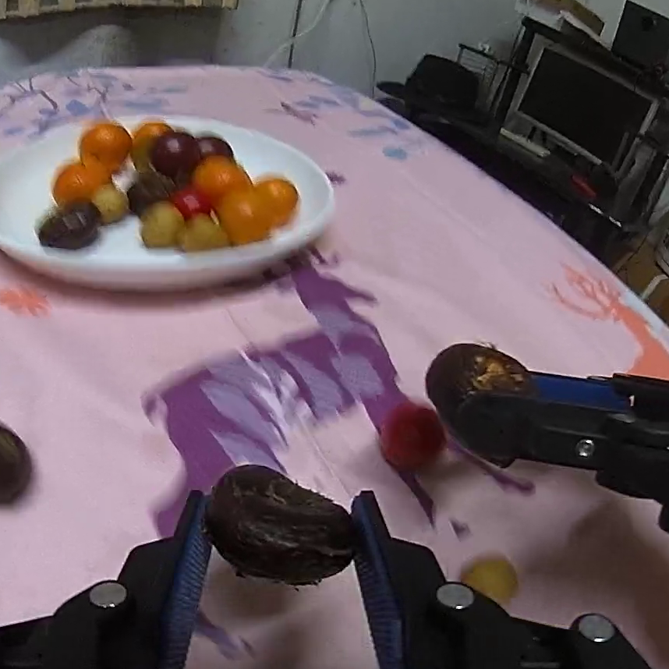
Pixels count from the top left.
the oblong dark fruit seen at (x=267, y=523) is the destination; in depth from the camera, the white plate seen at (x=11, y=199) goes closer
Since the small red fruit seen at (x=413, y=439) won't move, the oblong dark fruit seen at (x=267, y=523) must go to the right in the image to meet it.
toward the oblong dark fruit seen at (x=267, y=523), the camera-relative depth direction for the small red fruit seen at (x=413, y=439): closer
